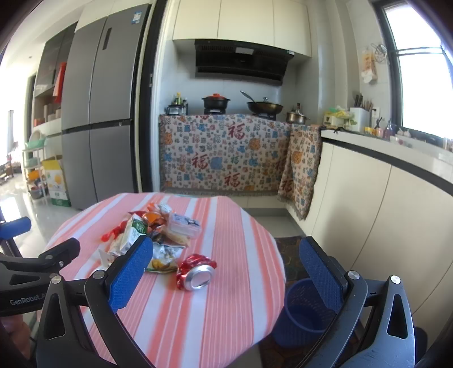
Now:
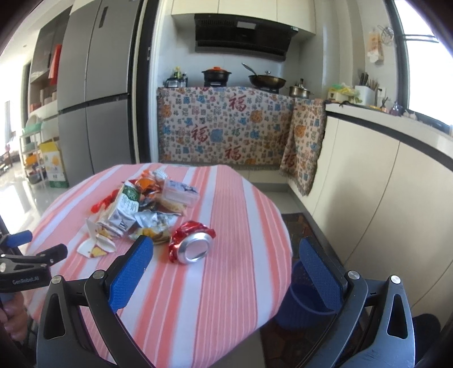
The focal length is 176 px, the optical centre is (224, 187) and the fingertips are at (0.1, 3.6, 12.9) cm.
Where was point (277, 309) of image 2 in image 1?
[271, 327]
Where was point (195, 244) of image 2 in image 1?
[199, 275]
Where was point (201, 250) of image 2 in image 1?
[204, 280]
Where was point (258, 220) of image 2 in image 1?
[255, 251]
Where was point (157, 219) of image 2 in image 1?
[164, 251]
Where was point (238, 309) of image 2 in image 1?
[237, 328]
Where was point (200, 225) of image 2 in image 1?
[203, 257]
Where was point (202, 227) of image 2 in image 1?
[205, 259]
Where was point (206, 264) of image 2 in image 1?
[209, 291]
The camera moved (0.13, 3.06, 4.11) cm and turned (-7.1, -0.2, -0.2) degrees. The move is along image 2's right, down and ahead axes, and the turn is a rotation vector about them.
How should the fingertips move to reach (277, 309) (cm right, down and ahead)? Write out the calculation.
In image 1: (271, 327)
Lens distortion: too large to triangulate
Depth by eye ≈ 20.1 cm
Right of the camera ≈ 7.5 cm
Down from the camera ≈ 17.6 cm
Offset = (right, down, depth) − fingertips = (7.5, 17.6, 20.1) − (0.1, 3.6, 12.9) = (7.4, 14.0, 7.2) cm
Is that point where the fingertips would close? no
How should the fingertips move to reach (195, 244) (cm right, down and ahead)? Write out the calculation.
In image 1: (199, 275)
Lens distortion: too large to triangulate
Depth by eye ≈ 24.6 cm
Right of the camera ≈ -4.4 cm
Down from the camera ≈ 8.3 cm
Offset = (right, down, depth) − fingertips = (-4.4, 8.3, 24.6) − (0.1, 3.6, 12.9) = (-4.5, 4.7, 11.7) cm
Is that point where the fingertips would close? no
